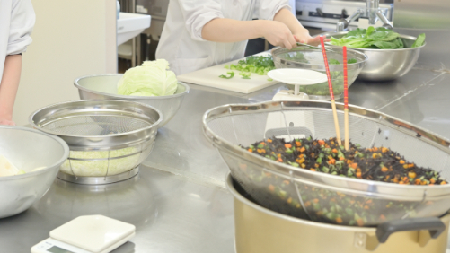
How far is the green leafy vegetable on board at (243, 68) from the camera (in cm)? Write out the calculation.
Edges: (219, 75), (273, 62)
Actual span ≈ 24.2 cm
Span in the image = sqrt((273 - 219)^2 + (75 - 62)^2) = 56 px
Focal length ≈ 650 px
Distance = focal length * actual span / span in the image = 650 * 24.2 / 56 = 280.9 cm
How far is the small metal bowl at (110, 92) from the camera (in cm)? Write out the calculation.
Edges: (75, 79), (174, 114)
Actual span ≈ 31.9 cm
Span in the image = sqrt((174 - 75)^2 + (114 - 79)^2) = 105 px
Distance = focal length * actual span / span in the image = 650 * 31.9 / 105 = 197.5 cm
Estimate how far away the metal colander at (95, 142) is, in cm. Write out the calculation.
Edges: (29, 118), (162, 118)
Actual span ≈ 32.8 cm
Span in the image = 162 - 29 = 133 px
Distance = focal length * actual span / span in the image = 650 * 32.8 / 133 = 160.3 cm
